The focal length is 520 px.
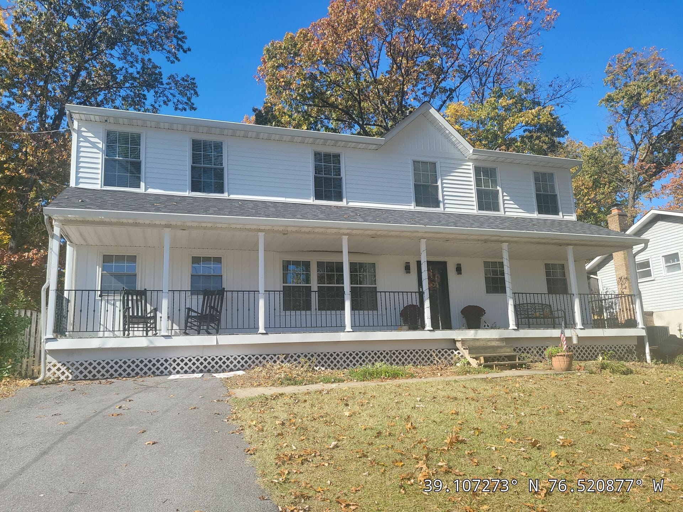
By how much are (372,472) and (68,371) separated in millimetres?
7624

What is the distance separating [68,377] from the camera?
33.5 feet

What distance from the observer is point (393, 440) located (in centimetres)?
602

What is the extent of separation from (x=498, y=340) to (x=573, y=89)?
21.1 meters

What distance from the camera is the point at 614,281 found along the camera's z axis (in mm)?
22625

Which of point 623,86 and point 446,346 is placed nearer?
point 446,346

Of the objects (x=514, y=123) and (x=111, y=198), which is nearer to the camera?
(x=111, y=198)

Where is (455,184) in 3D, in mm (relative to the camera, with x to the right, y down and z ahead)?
(3465, -2168, 15750)

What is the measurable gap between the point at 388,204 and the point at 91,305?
8.15 metres

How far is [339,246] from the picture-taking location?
13.8 metres

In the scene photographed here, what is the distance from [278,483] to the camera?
16.1 ft

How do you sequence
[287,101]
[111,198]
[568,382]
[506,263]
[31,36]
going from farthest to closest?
[287,101] → [31,36] → [506,263] → [111,198] → [568,382]

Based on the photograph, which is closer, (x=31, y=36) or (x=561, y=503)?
(x=561, y=503)

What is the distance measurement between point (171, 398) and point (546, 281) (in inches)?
488

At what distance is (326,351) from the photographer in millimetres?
11969

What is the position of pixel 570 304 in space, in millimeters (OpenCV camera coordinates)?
(7040, 1502, 15914)

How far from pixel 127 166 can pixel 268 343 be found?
5763mm

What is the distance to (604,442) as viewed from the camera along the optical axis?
6094 millimetres

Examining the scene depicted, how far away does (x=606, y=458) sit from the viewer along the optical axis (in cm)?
562

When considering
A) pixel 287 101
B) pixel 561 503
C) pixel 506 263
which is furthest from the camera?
pixel 287 101

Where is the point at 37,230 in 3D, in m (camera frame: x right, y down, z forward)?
(-12.04, -1.02, 20.55)

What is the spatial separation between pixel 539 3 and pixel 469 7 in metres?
3.63

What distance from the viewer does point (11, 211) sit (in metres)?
19.7
